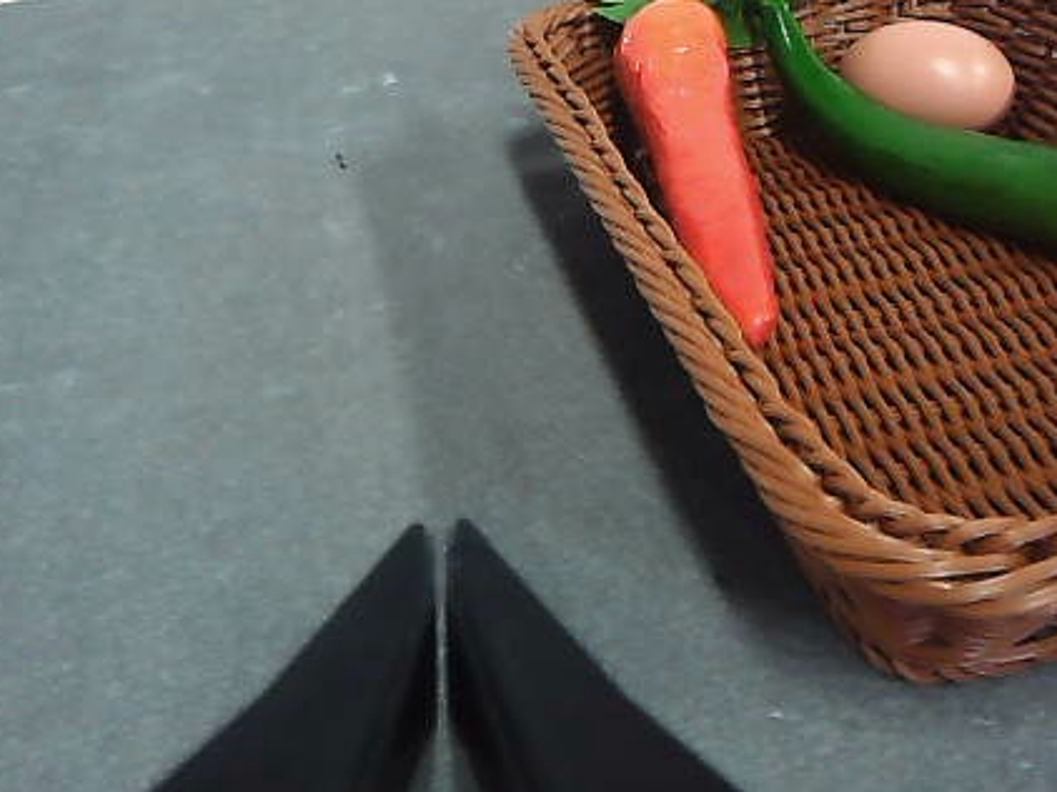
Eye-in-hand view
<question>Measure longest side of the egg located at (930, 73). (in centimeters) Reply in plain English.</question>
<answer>The longest measurement of the egg located at (930, 73) is around 6 cm.</answer>
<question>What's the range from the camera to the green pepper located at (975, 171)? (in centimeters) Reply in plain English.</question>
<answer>In camera coordinates, the green pepper located at (975, 171) has a depth of 35 cm.</answer>
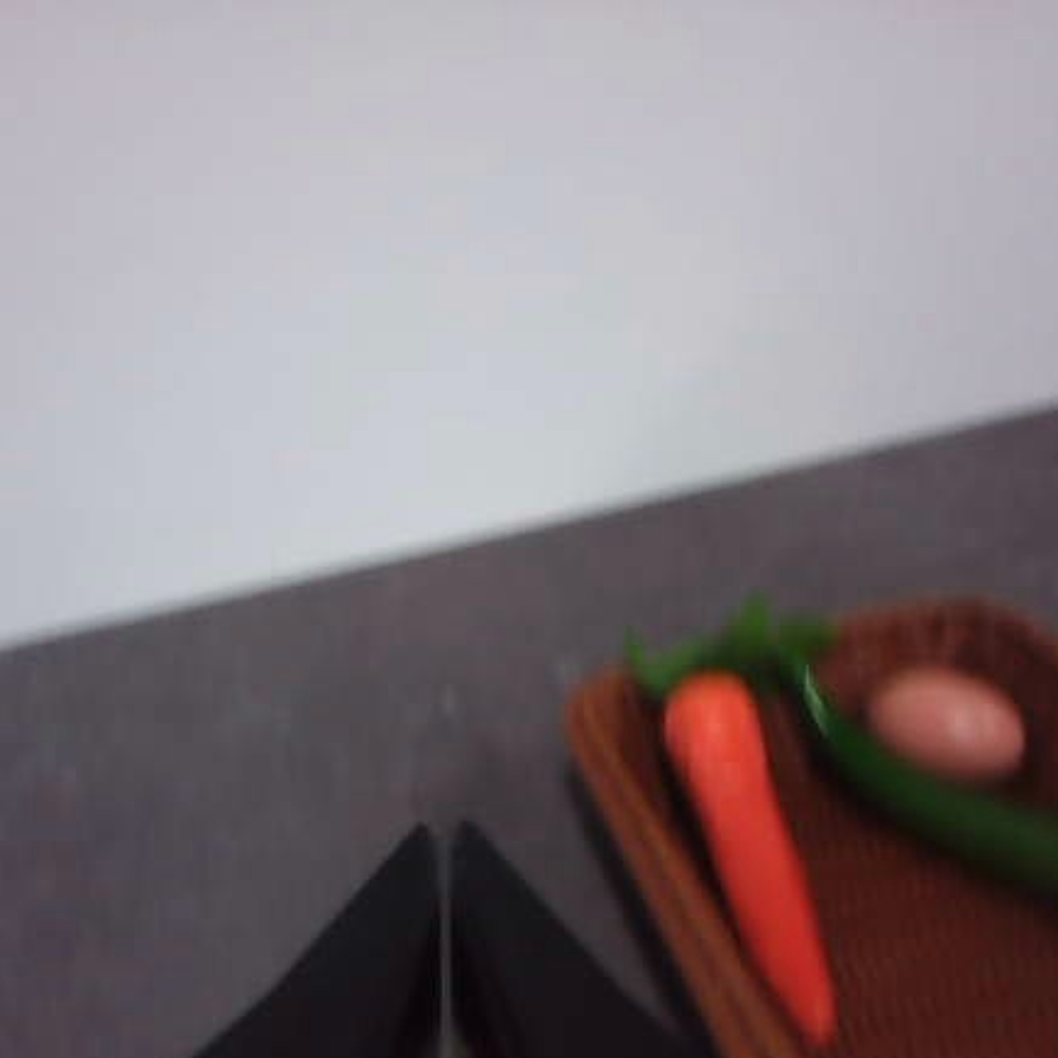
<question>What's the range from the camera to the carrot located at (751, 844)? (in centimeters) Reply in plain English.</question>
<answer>In camera coordinates, the carrot located at (751, 844) has a depth of 39 cm.</answer>
